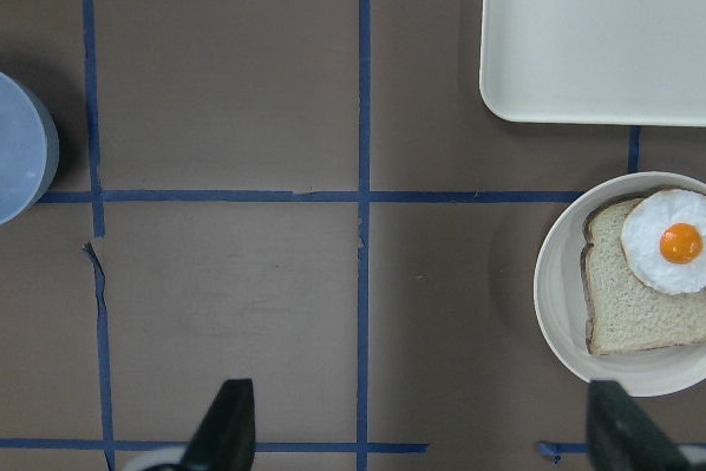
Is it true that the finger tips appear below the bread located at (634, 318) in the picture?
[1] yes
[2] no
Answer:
1
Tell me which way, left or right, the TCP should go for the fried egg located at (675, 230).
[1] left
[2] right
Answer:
2
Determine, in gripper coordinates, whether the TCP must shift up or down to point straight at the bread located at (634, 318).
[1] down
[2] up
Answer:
1
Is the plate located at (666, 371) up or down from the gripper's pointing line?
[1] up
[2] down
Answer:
2
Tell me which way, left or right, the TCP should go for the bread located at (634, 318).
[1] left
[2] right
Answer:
2
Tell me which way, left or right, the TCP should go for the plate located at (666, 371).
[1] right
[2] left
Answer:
1
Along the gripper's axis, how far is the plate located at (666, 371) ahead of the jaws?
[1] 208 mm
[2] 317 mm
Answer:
2
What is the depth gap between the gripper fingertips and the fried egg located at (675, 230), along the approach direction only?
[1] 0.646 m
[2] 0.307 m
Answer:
2
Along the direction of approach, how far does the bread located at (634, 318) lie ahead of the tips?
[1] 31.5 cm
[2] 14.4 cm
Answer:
1
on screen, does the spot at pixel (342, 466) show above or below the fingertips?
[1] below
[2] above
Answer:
1
